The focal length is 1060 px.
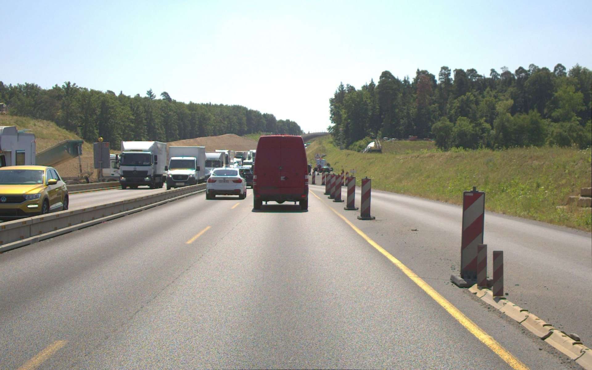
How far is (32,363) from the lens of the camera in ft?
27.1

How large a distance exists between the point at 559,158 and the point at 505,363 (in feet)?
152

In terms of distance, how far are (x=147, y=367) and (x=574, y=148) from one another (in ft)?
177

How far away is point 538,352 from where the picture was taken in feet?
28.9

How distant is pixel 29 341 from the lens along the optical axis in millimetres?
9153

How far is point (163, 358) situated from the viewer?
843 cm

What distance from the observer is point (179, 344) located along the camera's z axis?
361 inches

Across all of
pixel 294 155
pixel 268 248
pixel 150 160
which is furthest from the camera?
pixel 150 160

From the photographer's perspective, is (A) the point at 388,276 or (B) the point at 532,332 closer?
(B) the point at 532,332

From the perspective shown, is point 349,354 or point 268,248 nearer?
point 349,354

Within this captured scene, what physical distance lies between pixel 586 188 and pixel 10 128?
22.4m

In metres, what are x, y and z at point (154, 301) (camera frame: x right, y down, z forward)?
(-1.59, 1.36, 12.08)

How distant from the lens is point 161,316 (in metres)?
10.9

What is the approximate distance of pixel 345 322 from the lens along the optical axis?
1056 cm

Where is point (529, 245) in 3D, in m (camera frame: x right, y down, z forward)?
(4.69, 1.27, 21.00)

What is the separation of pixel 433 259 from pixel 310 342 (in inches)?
343

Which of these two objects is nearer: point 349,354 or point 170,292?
point 349,354

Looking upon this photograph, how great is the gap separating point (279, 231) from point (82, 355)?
16.4 m

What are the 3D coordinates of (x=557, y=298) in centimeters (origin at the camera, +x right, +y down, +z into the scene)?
(315, 138, 1261)

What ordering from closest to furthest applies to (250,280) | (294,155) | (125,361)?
(125,361)
(250,280)
(294,155)

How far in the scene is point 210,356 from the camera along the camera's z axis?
862 cm

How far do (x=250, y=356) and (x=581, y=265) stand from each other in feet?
32.4

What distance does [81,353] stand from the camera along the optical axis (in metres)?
8.65
